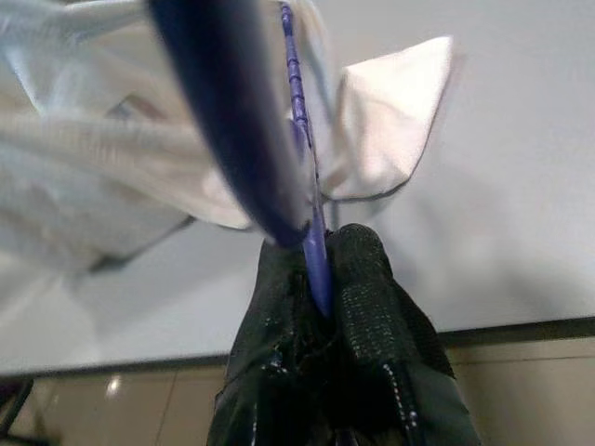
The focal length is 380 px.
Q1. Point 173,225 closer than point 382,186?
A1. Nope.

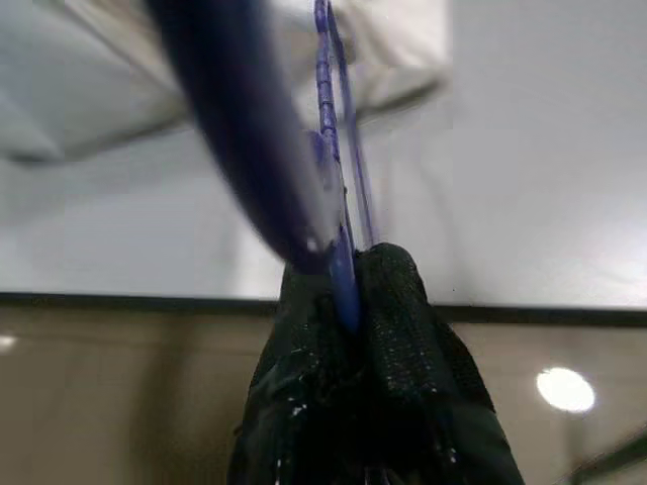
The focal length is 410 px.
Q2. Point 365,342 closer than point 594,268?
A2. Yep.

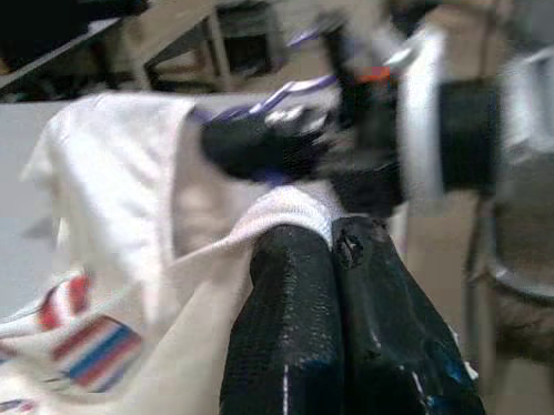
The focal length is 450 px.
Q3. Point 155,124 closer than point 457,368?
A3. Nope.

